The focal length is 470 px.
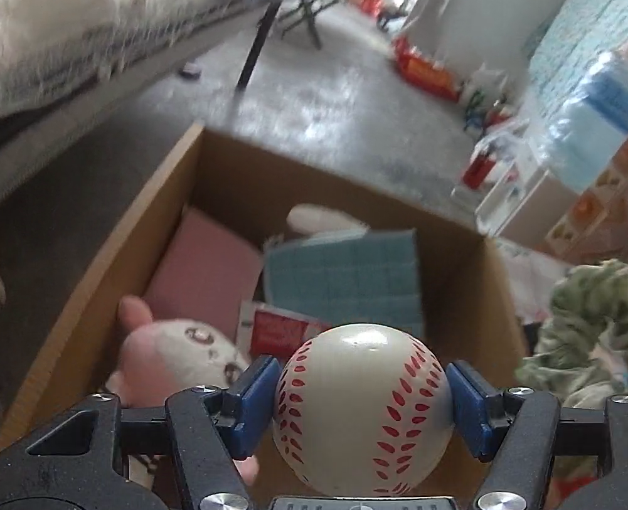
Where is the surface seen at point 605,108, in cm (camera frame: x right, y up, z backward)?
(76.2, 39.6, -103.4)

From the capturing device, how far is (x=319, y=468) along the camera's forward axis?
0.116m

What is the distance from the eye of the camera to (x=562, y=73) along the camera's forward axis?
1.770 meters

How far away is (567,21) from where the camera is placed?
1.887 metres

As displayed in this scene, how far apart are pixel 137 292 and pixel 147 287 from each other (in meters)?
0.022

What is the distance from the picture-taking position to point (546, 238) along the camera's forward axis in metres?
1.120

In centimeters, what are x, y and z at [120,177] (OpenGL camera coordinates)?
(-45.6, 18.0, -102.9)

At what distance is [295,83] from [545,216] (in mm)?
1071

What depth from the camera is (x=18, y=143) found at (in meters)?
0.514

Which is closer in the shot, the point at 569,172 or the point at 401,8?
the point at 569,172

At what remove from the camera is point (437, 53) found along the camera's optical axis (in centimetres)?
243.3

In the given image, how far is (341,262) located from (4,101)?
35.8 cm

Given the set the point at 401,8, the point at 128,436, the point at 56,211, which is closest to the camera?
the point at 128,436

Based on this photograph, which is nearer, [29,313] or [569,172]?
[29,313]

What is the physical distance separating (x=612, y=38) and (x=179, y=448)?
79.58 inches

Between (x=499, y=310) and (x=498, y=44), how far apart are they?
2.486 metres

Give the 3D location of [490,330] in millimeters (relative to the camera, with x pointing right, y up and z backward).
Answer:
(134, -58, -340)

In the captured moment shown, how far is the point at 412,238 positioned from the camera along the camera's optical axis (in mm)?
395

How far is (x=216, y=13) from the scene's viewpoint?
759 mm

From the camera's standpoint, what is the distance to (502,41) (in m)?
2.294

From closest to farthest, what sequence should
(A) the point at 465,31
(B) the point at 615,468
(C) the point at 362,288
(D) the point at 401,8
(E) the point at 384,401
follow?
(B) the point at 615,468 < (E) the point at 384,401 < (C) the point at 362,288 < (A) the point at 465,31 < (D) the point at 401,8

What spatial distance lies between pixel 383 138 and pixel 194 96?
701 millimetres

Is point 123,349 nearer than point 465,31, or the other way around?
point 123,349
